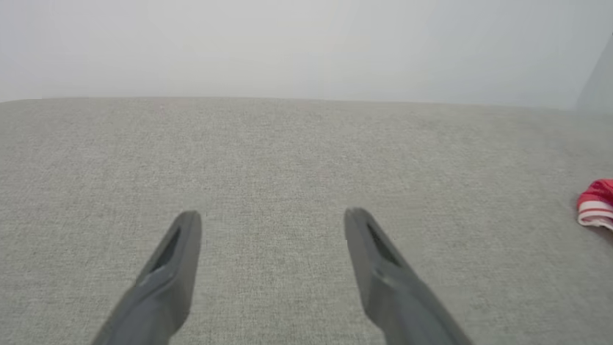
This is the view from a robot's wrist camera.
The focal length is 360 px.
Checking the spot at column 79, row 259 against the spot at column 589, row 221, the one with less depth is the spot at column 79, row 259.
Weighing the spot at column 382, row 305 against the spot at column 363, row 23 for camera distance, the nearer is the spot at column 382, row 305.
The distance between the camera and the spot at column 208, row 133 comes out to 13.9 inches.
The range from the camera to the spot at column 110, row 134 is 13.4 inches.
